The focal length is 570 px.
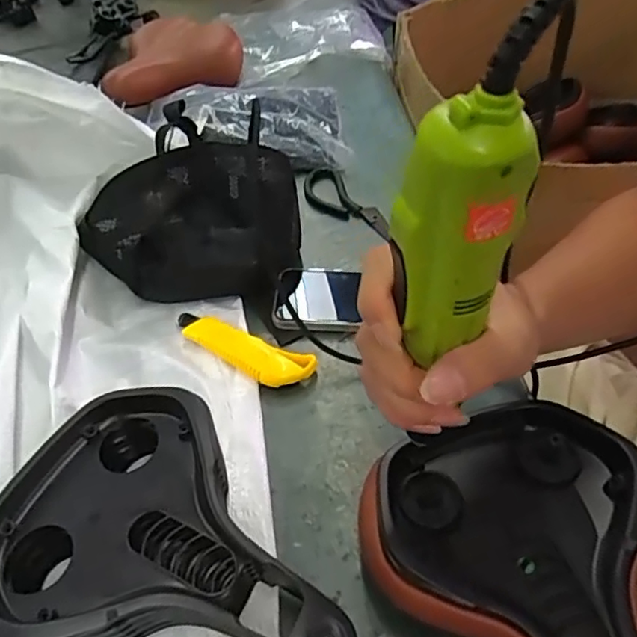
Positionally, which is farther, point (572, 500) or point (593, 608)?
point (572, 500)

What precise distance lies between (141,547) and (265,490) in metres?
0.106

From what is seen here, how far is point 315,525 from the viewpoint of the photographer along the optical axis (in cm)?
43.1

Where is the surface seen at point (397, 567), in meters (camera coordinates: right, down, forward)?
(0.048, 0.153, 0.347)

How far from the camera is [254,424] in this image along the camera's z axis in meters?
0.480

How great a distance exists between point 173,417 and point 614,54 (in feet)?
3.426

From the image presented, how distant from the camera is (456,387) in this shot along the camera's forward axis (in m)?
0.263

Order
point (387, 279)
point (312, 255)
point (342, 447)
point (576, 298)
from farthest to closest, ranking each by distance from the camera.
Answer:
point (312, 255) > point (342, 447) > point (576, 298) > point (387, 279)

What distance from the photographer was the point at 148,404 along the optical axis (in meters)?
0.429

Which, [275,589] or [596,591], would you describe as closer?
[596,591]

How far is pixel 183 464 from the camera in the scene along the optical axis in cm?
39.7

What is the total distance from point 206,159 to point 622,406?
46.2 cm

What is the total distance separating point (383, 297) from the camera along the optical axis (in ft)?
0.861

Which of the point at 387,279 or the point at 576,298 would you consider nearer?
the point at 387,279

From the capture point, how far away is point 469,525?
0.379 m

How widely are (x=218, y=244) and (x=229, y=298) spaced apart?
0.196 ft

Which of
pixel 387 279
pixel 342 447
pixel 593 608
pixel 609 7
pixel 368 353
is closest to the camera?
pixel 387 279

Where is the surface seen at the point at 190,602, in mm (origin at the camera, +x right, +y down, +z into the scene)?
(-77, 170, 339)

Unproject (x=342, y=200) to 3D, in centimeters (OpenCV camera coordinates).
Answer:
(2.8, -14.2, 68.5)

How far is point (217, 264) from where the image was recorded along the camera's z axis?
1.836 feet

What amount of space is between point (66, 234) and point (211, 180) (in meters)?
0.152

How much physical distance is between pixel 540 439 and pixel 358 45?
760 mm

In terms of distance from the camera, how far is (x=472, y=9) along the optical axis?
3.184ft
